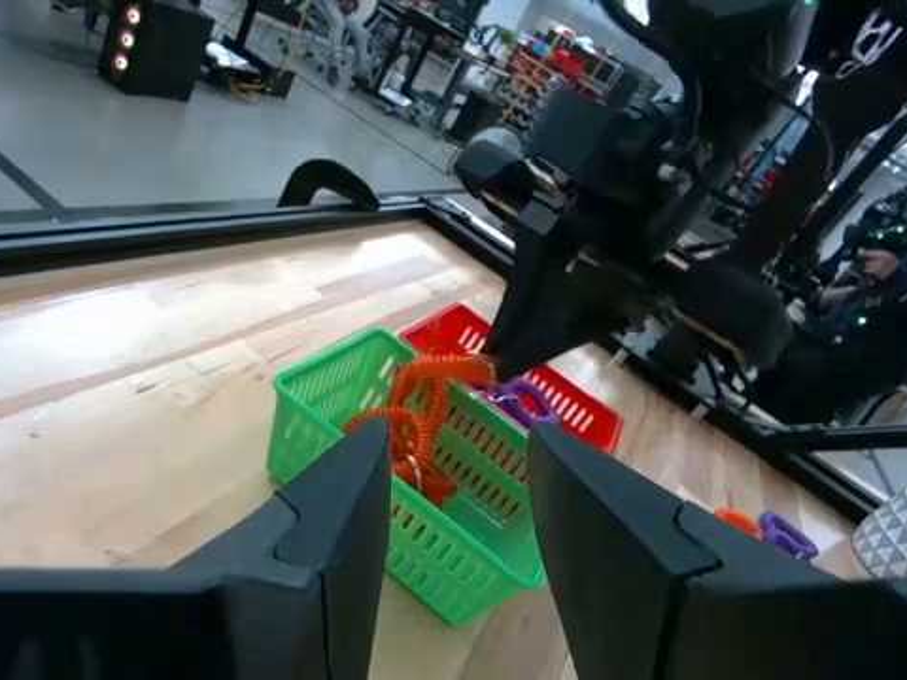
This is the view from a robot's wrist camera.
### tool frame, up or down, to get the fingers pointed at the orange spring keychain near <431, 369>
down

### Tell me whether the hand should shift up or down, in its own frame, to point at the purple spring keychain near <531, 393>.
down

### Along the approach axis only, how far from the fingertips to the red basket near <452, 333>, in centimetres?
33.6 centimetres

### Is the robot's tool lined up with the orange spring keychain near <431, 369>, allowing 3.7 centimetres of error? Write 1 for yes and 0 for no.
0

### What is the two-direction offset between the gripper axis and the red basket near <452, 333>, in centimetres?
1.5 centimetres right, 9.1 centimetres down

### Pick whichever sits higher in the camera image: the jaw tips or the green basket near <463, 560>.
the jaw tips

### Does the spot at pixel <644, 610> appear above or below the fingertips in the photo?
below

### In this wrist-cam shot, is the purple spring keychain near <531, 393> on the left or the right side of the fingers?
right

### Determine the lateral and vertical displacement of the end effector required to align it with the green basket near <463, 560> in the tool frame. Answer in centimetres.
1.0 centimetres right, 12.2 centimetres down

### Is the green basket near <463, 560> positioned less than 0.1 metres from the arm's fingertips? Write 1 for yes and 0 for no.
0

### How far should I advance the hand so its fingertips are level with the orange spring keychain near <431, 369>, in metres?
0.199 metres

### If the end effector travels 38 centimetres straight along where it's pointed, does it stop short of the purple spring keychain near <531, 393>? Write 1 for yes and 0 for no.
0

